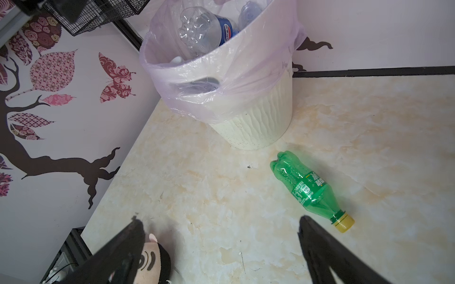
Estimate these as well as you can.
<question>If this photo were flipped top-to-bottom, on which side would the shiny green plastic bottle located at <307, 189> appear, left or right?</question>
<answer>right</answer>
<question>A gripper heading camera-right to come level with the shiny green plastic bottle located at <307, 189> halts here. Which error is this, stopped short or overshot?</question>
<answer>stopped short</answer>
